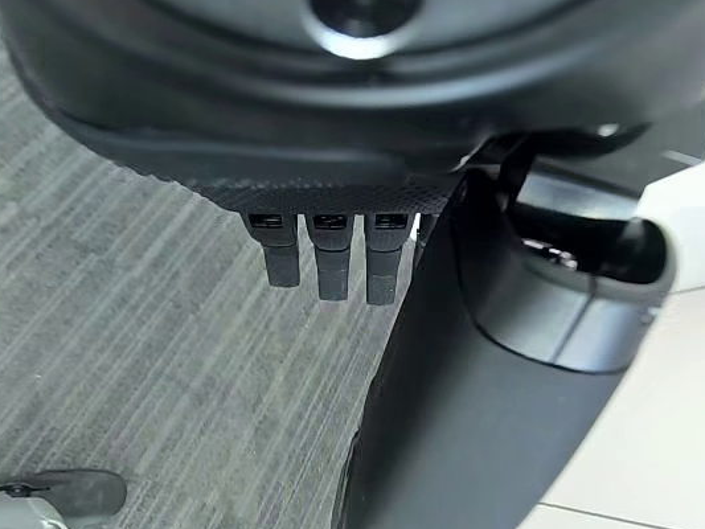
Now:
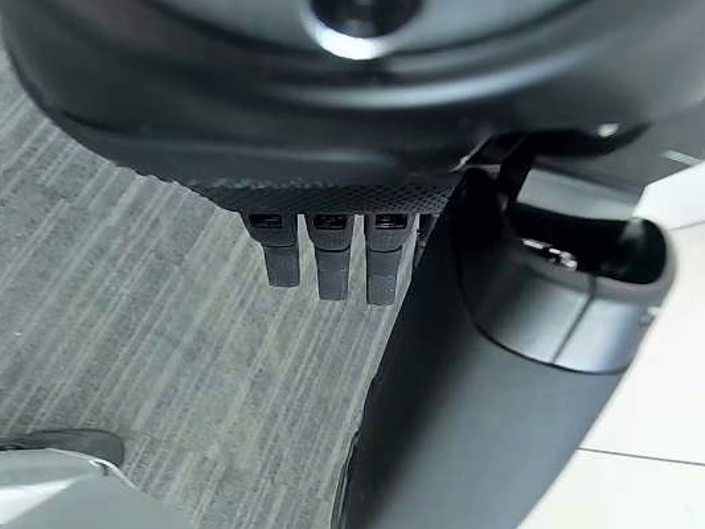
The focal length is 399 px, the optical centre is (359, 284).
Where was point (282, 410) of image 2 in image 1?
[283, 459]
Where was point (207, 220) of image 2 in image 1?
[224, 272]
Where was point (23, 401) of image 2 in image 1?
[35, 441]
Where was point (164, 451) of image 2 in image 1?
[165, 496]
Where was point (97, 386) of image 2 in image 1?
[106, 429]
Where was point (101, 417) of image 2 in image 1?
[107, 459]
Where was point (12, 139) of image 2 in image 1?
[52, 199]
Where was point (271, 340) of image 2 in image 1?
[276, 387]
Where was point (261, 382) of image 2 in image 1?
[264, 429]
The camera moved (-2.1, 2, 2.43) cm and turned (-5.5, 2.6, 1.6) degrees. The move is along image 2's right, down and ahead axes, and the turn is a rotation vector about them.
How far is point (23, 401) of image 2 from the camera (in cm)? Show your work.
Match in image 1: (35, 441)
Lens distortion: small
Without the rotation = (35, 441) rotated by (5.5, -2.6, -1.6) degrees = (20, 412)
Parallax in y = 412 - 401 = 11 px
Pixels from centre = 412 - 284 = 128 px
Depth = (focal length * move down - pixels from centre * move ahead) / parallax = (399 * 2 - 128 * 2.43) / 11 = (798 - 311.04) / 11 = 486.96 / 11 = 44.3 cm
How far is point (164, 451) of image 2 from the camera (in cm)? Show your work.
Match in image 1: (165, 496)
Lens distortion: small
Without the rotation = (165, 496) rotated by (5.5, -2.6, -1.6) degrees = (157, 459)
Parallax in y = 459 - 451 = 8 px, too small to triangulate
Depth by eye ≈ 51.2 cm
